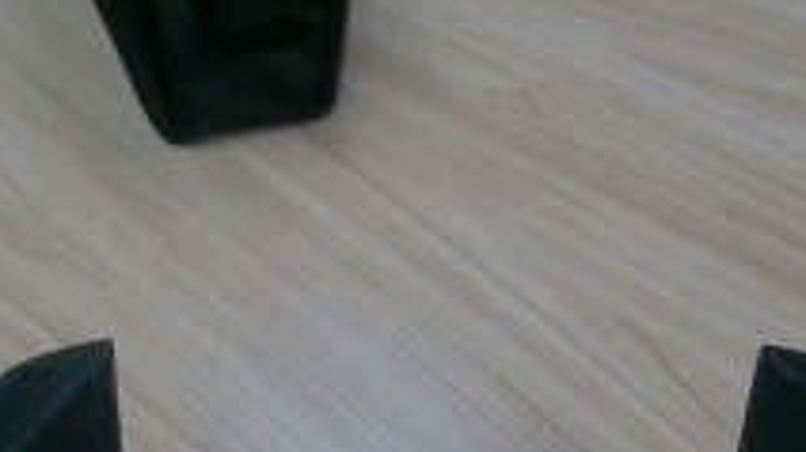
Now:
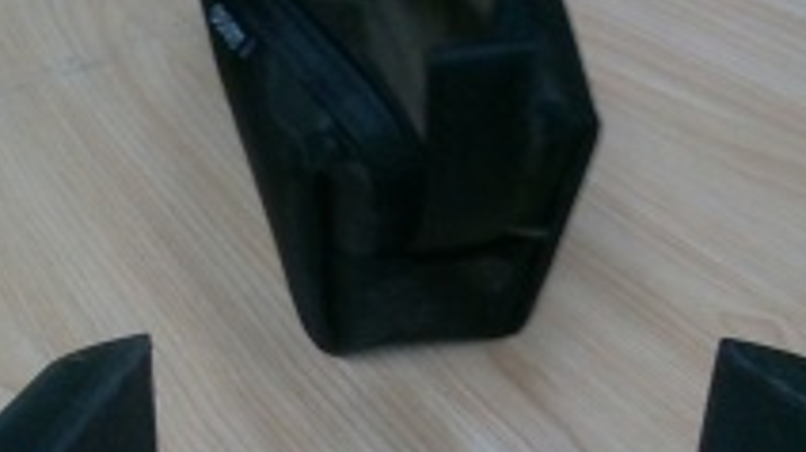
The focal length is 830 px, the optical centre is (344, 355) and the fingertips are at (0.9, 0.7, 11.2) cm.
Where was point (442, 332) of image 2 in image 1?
[264, 119]
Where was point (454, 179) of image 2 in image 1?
out of view
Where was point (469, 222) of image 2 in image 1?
[257, 6]
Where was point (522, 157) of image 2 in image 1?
out of view
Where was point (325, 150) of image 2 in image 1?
out of view
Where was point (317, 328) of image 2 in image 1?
[162, 123]
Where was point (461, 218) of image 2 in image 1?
[250, 4]
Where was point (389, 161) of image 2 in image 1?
out of view
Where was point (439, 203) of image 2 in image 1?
out of view
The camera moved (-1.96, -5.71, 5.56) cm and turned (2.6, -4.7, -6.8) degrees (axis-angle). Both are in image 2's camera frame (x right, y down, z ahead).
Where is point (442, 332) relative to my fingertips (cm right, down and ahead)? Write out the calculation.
Same point in image 1: (264, 119)
Lens distortion: small
Corrected for the turn = (264, 119) rotated by (-2.6, 4.7, 6.8) degrees = (359, 156)
Parallax in y = 156 − 332 = -176 px
Pixels from centre = 156 − 355 = -199 px
Depth = (focal length × move down − pixels from centre × move ahead) / parallax = (830 × (-5.71) − (-199) × 5.56) / (-176) = (-4739.3 − (-1106.44)) / (-176) = -3632.86 / (-176) = 20.6 cm
Right of the camera = (x − centre x) × depth / focal length = (442 − 344) × 20.6 / 830 = 2.4 cm
Down from the camera = (y − centre y) × depth / focal length = (332 − 355) × 20.6 / 830 = -0.6 cm
Offset = (right, down, depth) − fingertips = (2.4, -0.6, 20.6) − (0.9, 0.7, 11.2) = (1.5, -1.3, 9.4) cm
Between the fingers? no
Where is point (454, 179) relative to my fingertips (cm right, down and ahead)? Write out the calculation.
Same point in image 1: out of view, so can't triangulate
Depth by eye ≈ 15.9 cm
Right of the camera = (x − centre x) × depth / focal length = (454 − 344) × 15.9 / 830 = 2.1 cm
Down from the camera = (y − centre y) × depth / focal length = (179 − 355) × 15.9 / 830 = -3.4 cm
Offset = (right, down, depth) − fingertips = (2.1, -3.4, 15.9) − (0.9, 0.7, 11.2) = (1.2, -4.1, 4.7) cm
Between the fingers? no
